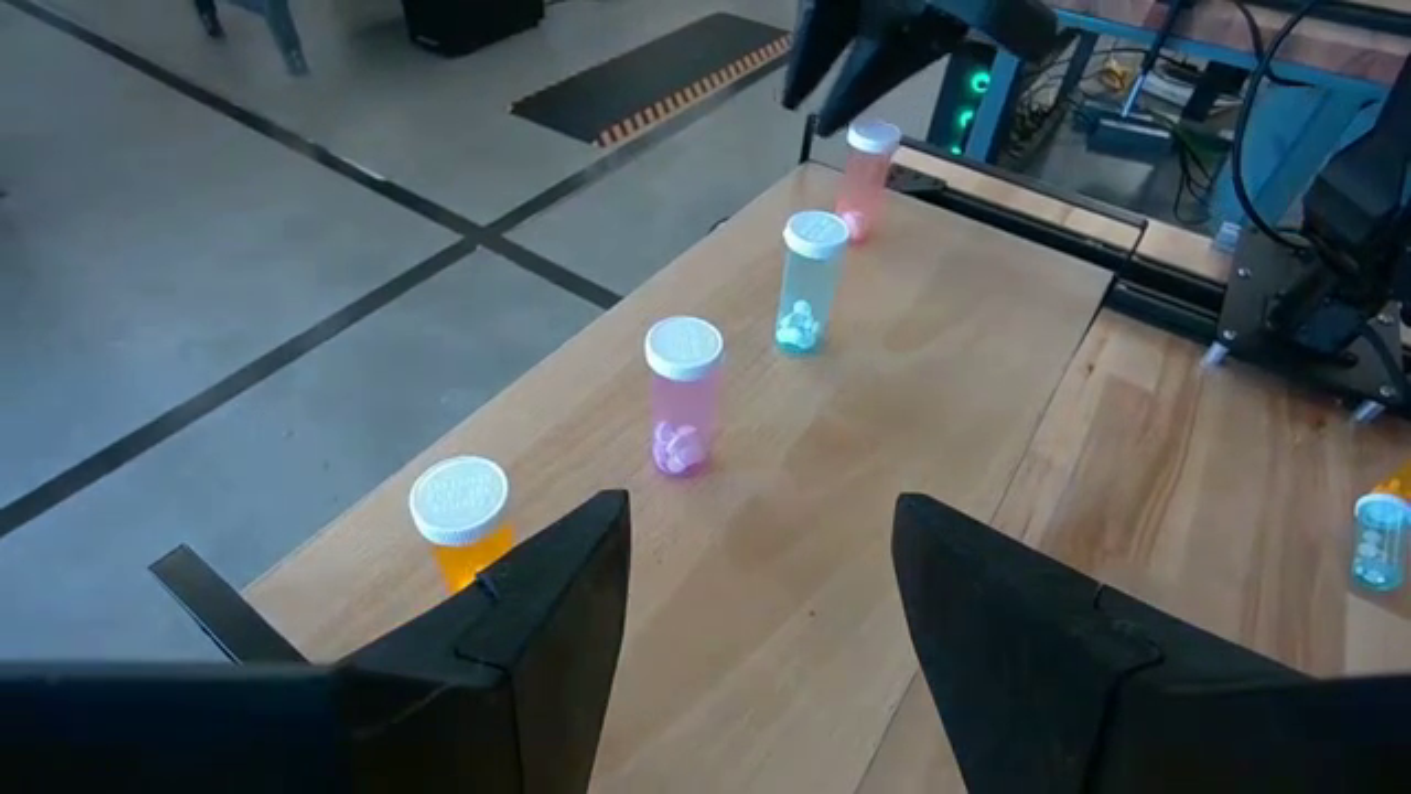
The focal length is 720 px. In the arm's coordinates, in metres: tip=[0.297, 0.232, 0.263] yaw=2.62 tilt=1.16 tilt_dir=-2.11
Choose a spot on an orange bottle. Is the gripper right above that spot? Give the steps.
Orange bottle: at (459, 519)
Going straight down, the gripper lands: below the image
Error right in the image ≈ -0.074 m
Error up in the image ≈ 0.050 m
Image right, in the arm's axes = (cos(yaw), sin(yaw)) = (cos(2.62), sin(2.62)) = (-0.867, 0.498)
Image up, in the arm's axes = (-sin(yaw), cos(yaw)) = (-0.498, -0.867)
Move = error right · image right + error up · image up = -0.074 · (-0.867, 0.498) + 0.050 · (-0.498, -0.867) = (0.039, -0.080) m
New position = tip + move = (0.297, 0.232) + (0.039, -0.080) = (0.336, 0.152) m
Distance to move = √(0.039² + (-0.080)²) = 0.089 m
Lined up (within 0.02 m)? 0.089 ≥ 0.02, so no
